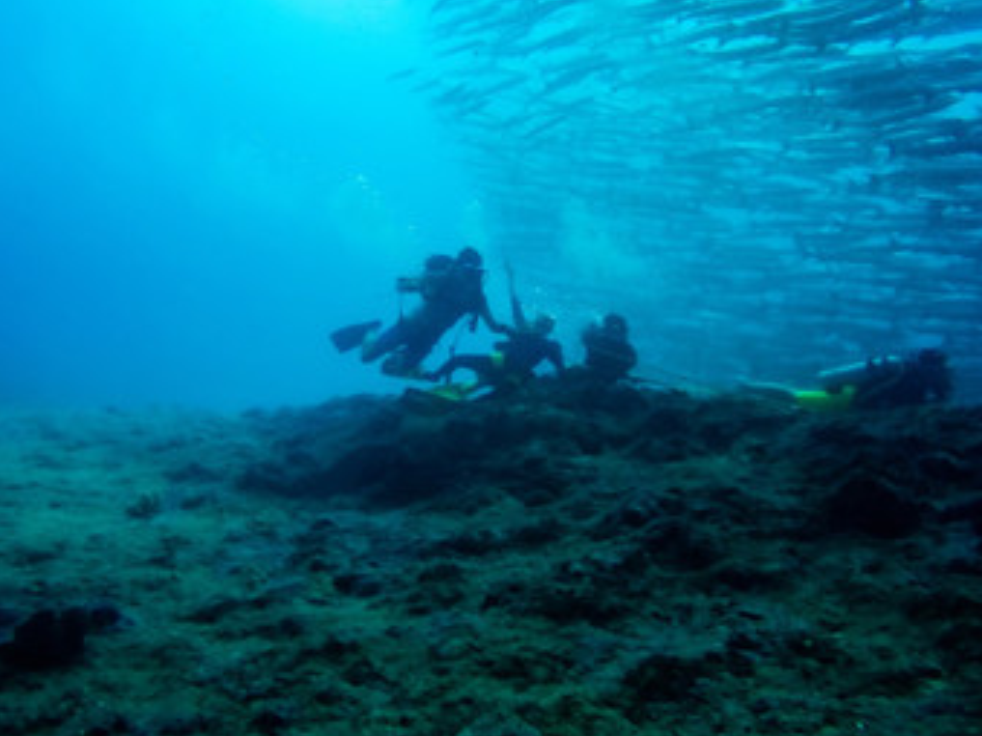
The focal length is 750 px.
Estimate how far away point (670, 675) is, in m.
2.36
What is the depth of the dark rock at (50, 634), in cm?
282.0
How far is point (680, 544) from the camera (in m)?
3.24
